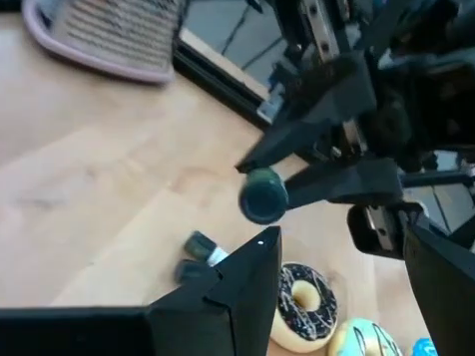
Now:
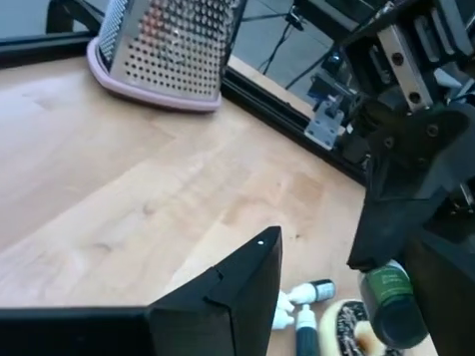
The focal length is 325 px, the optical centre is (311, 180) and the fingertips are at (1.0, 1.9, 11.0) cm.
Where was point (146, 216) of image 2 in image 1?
[89, 178]
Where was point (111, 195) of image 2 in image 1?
[51, 156]
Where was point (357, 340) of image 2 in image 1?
[293, 296]
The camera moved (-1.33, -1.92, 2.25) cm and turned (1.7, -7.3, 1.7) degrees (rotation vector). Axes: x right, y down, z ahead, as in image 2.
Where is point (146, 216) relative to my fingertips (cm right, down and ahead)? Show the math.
In image 1: (89, 178)
Lens distortion: small
Corrected for the turn = (89, 178) rotated by (-1.7, 7.3, -1.7) degrees = (145, 193)
Shift in y = 193 − 216 = -23 px
Pixels from centre = 193 − 180 = 13 px
Depth = (focal length × move down − pixels from centre × move ahead) ÷ shift = (325 × (-1.92) − 13 × 2.25) ÷ (-23) = (-624 − 29.25) ÷ (-23) = -653.25 ÷ (-23) = 28.4 cm
Right of the camera ≈ -14.6 cm
Down from the camera ≈ 3.2 cm
From the fingertips = (right, down, depth) − fingertips = (-14.6, 3.2, 28.4) − (1.0, 1.9, 11.0) = (-15.6, 1.3, 17.4) cm
Between the fingers? no
